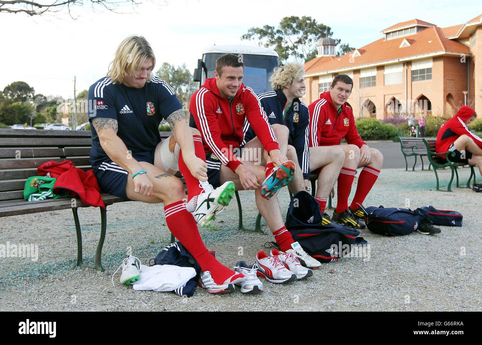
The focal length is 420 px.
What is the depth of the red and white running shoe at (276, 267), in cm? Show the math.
Edge pixels: (255, 263), (296, 276)
Real span across the line of sight ≈ 31.1 cm
Span in pixels = √((296 - 255)² + (276 - 263)²) = 43 px
Depth = focal length · real span / span in pixels = 420 · 31.1 / 43 = 303.8 cm
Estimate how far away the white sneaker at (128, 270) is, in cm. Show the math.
Edge pixels: (135, 256), (113, 286)
Real span across the line of sight ≈ 25.2 cm
Span in pixels = √((135 - 113)² + (286 - 256)²) = 37 px
Depth = focal length · real span / span in pixels = 420 · 25.2 / 37 = 286.1 cm
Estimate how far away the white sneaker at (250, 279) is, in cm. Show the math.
Edge pixels: (242, 260), (253, 293)
Real span across the line of sight ≈ 22.9 cm
Span in pixels = √((253 - 242)² + (293 - 260)²) = 35 px
Depth = focal length · real span / span in pixels = 420 · 22.9 / 35 = 274.8 cm
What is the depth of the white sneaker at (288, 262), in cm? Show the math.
Edge pixels: (273, 249), (306, 278)
Real span across the line of sight ≈ 32.7 cm
Span in pixels = √((306 - 273)² + (278 - 249)²) = 44 px
Depth = focal length · real span / span in pixels = 420 · 32.7 / 44 = 312.1 cm
